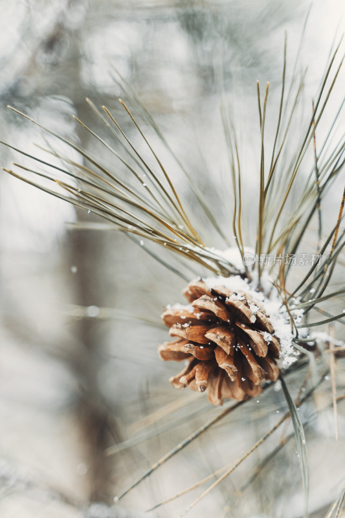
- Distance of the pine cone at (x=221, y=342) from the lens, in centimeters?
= 17.4
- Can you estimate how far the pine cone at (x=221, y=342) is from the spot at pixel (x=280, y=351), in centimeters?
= 3.2
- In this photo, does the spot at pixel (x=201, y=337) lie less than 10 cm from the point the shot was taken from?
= no
